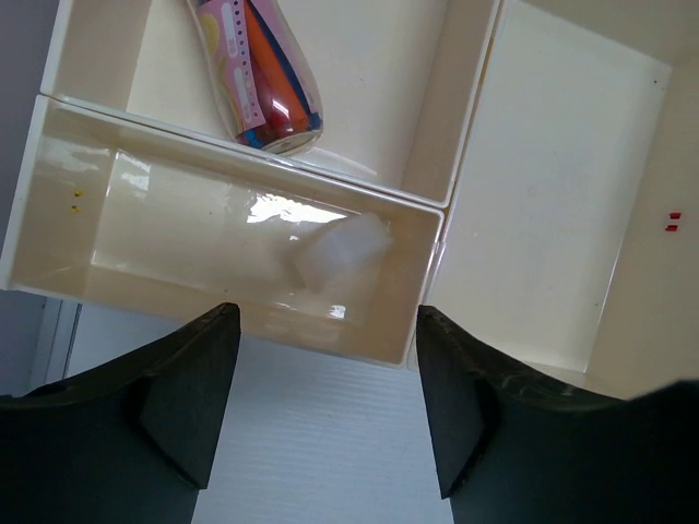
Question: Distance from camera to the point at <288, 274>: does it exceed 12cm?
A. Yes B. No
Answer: A.

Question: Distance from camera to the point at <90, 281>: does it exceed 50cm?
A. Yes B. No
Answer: B.

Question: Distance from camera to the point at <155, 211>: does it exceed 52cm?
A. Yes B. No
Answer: B.

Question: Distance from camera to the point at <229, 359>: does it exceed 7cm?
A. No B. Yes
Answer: B.

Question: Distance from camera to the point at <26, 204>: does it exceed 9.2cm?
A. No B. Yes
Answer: B.

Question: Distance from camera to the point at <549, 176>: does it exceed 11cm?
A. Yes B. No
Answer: A.

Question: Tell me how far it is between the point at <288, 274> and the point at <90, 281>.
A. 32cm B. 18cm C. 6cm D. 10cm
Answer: D.

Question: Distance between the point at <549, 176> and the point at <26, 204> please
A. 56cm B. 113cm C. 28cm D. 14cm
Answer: C.

